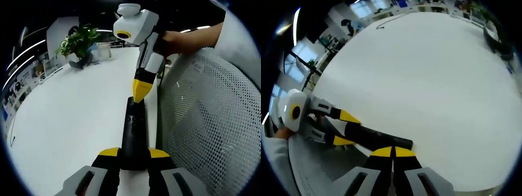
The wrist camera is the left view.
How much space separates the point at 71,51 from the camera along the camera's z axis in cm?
39.8

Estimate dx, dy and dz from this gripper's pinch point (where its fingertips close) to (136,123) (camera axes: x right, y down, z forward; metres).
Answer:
(0.004, -0.021, 0.006)

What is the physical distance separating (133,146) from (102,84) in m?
0.243

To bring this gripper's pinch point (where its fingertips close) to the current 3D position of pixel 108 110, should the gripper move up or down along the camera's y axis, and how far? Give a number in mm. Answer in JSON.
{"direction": "up", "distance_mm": 38}

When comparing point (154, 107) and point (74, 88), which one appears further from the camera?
point (74, 88)

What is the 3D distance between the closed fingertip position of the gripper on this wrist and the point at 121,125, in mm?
42

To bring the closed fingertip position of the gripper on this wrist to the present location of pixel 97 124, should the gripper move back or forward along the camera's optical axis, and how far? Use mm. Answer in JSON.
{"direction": "forward", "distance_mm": 34}

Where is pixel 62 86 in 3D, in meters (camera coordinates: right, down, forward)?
(-0.344, -0.087, 0.297)

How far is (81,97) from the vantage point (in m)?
0.226

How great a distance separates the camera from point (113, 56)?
0.647 meters

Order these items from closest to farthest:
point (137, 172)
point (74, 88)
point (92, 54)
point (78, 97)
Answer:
point (137, 172) → point (78, 97) → point (74, 88) → point (92, 54)

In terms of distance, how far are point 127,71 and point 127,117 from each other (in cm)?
26.3

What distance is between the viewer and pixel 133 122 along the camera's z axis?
0.131m

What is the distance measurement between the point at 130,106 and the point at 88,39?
0.594m

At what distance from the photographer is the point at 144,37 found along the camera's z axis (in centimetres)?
11.9

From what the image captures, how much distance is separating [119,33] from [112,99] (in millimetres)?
157

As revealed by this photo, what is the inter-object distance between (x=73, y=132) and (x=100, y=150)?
7.8 cm

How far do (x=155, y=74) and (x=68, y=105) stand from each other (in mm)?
242

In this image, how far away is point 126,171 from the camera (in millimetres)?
91

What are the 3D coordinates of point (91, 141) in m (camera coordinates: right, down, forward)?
(-0.078, 0.066, 0.131)

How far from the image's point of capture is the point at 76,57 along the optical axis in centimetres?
45.0

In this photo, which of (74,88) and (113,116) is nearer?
(113,116)

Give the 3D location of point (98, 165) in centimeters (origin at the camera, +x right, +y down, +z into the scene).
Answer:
(-3.4, 5.7, 6.1)

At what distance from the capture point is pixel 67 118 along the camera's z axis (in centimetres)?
16.6

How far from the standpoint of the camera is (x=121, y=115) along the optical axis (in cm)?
17.6

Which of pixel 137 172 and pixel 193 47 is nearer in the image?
pixel 137 172

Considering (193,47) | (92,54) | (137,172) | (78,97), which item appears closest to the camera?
(137,172)
